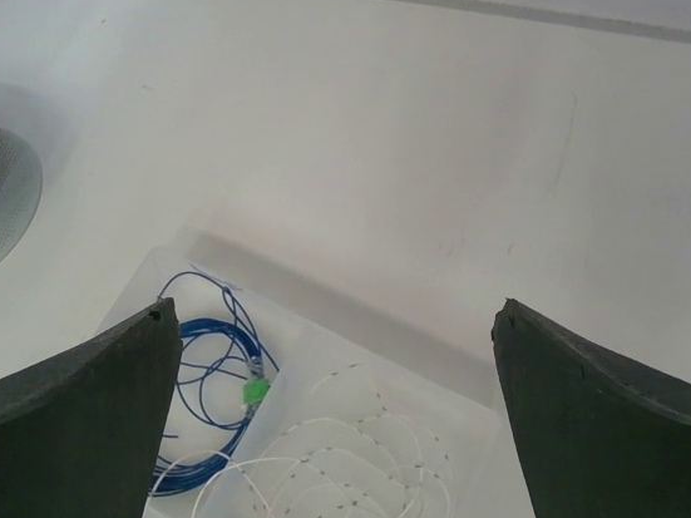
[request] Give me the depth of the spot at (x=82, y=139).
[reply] 0.557 m.
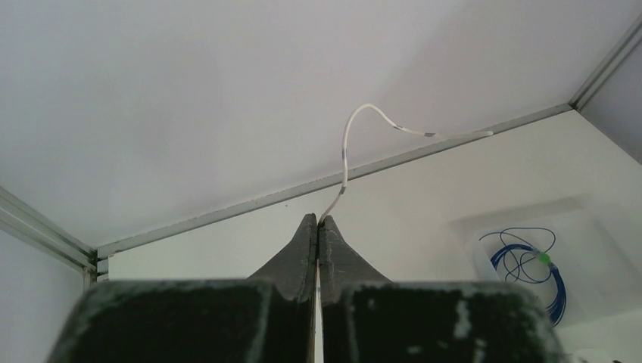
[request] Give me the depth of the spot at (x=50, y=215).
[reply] 0.502 m.
